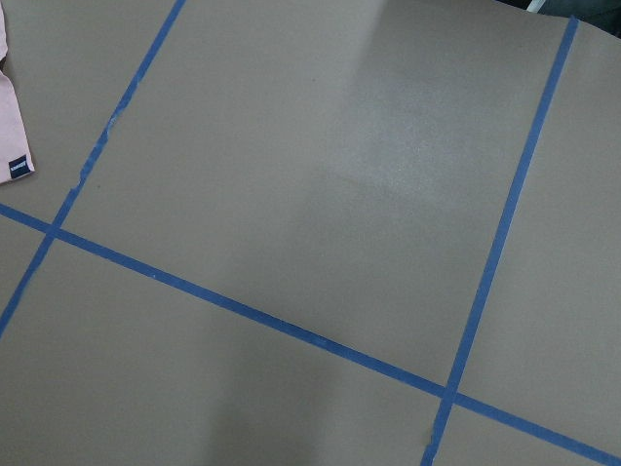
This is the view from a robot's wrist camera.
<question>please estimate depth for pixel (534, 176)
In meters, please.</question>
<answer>roughly 0.437 meters</answer>
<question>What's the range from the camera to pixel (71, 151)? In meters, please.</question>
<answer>roughly 0.459 meters</answer>
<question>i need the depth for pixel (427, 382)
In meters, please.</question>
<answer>roughly 0.397 meters</answer>
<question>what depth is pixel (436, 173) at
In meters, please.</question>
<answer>roughly 0.442 meters</answer>
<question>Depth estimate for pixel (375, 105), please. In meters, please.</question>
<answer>roughly 0.460 meters</answer>
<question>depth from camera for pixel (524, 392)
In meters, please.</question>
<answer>roughly 0.393 meters</answer>
